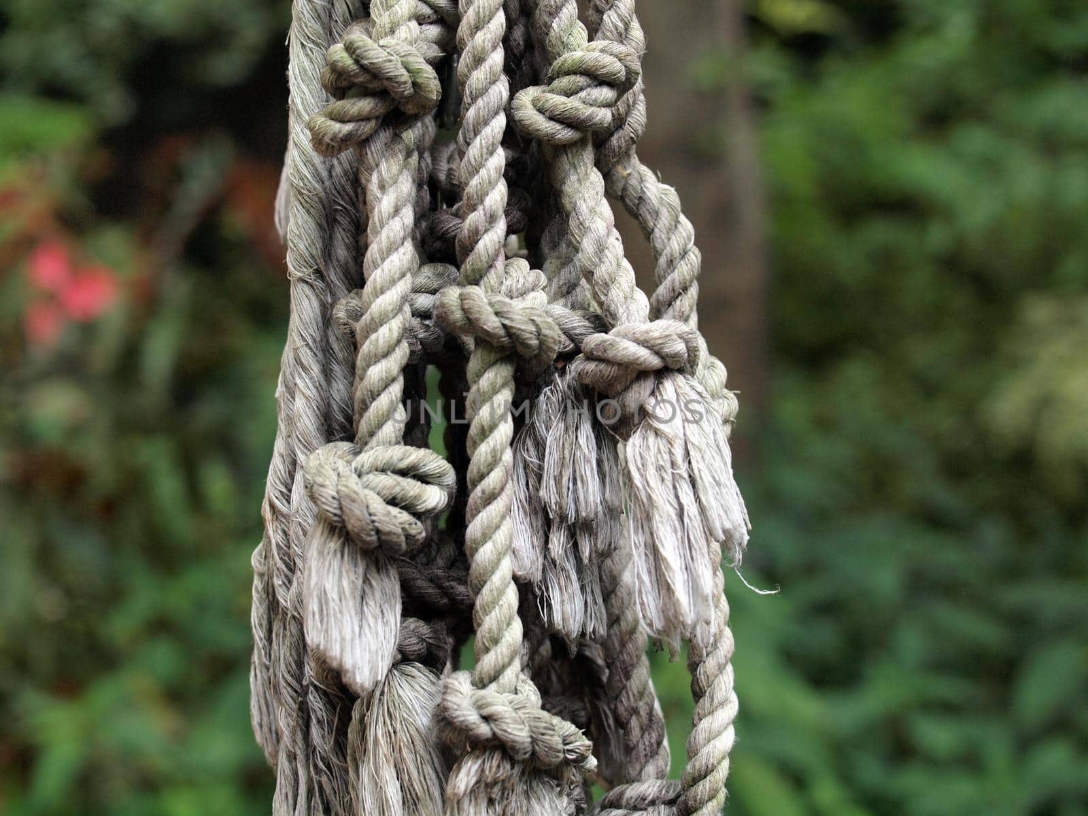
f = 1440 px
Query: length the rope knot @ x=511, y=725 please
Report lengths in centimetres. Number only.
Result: 6.2
